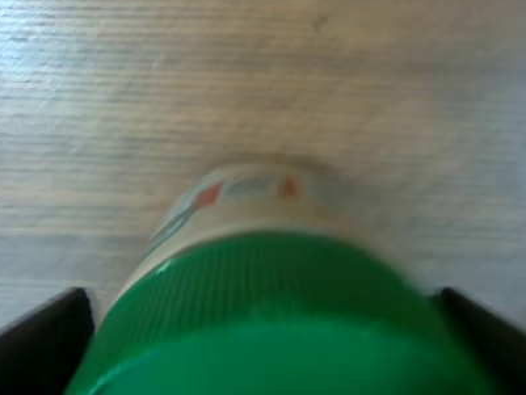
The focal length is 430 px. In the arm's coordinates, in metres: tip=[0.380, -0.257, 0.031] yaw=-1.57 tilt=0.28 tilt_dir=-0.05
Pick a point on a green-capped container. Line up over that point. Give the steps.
Green-capped container: pixel (260, 309)
Going straight down, the gripper lands at: (261, 245)
Error right in the picture ≈ -0.001 m
Error up in the picture ≈ 0.023 m, ignoring height (the point only appears below the landing spot because of the viewpoint)
Picture right, in the arm's axes = (cos(yaw), sin(yaw)) = (cos(-1.57), sin(-1.57)) = (0.001, -1.000)
Picture up, in the arm's axes = (-sin(yaw), cos(yaw)) = (1.000, 0.001)
Move = error right * picture right + error up * picture up = -0.001 * (0.001, -1.000) + 0.023 * (1.000, 0.001) = (0.023, 0.001) m
New position = tip + move = (0.380, -0.257) + (0.023, 0.001) = (0.403, -0.256) m
Length of the move = sqrt(0.023^2 + 0.001^2) = 0.023 m
Lined up already (within 0.02 m)? 0.023 >= 0.02, so no
